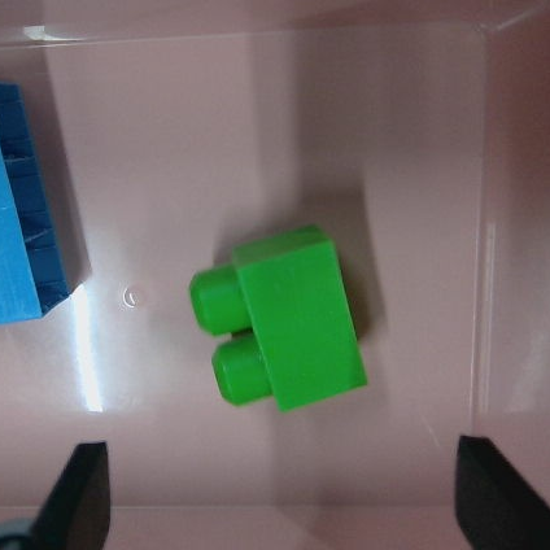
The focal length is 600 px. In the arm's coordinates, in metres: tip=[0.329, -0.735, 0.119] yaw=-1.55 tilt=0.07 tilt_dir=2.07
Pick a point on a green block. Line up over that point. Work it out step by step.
Green block: pixel (279, 297)
Spot straight below the gripper: (277, 355)
Gap right in the picture ≈ 0.001 m
Gap up in the picture ≈ 0.024 m
Picture right, in the arm's axes = (cos(yaw), sin(yaw)) = (cos(-1.55), sin(-1.55)) = (0.021, -1.000)
Picture up, in the arm's axes = (-sin(yaw), cos(yaw)) = (1.000, 0.021)
Move = gap right × picture right + gap up × picture up = 0.001 × (0.021, -1.000) + 0.024 × (1.000, 0.021) = (0.024, 0.000) m
Goal = tip + move = (0.329, -0.735) + (0.024, 0.000) = (0.353, -0.735) m
Length of the move = √(0.024² + 0.000²) = 0.024 m
Already lined up (within 0.02 m)? 0.024 ≥ 0.02, so no
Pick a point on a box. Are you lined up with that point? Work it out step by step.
Box: pixel (423, 95)
Spot straight below the gripper: (277, 355)
Gap right in the picture ≈ 0.062 m
Gap up in the picture ≈ 0.102 m
Picture right, in the arm's axes = (cos(yaw), sin(yaw)) = (cos(-1.55), sin(-1.55)) = (0.021, -1.000)
Picture up, in the arm's axes = (-sin(yaw), cos(yaw)) = (1.000, 0.021)
Move = gap right × picture right + gap up × picture up = 0.062 × (0.021, -1.000) + 0.102 × (1.000, 0.021) = (0.103, -0.060) m
Goal = tip + move = (0.329, -0.735) + (0.103, -0.060) = (0.432, -0.795) m
Length of the move = √(0.103² + (-0.060)²) = 0.119 m
Lined up (within 0.02 m)? 0.119 ≥ 0.02, so no
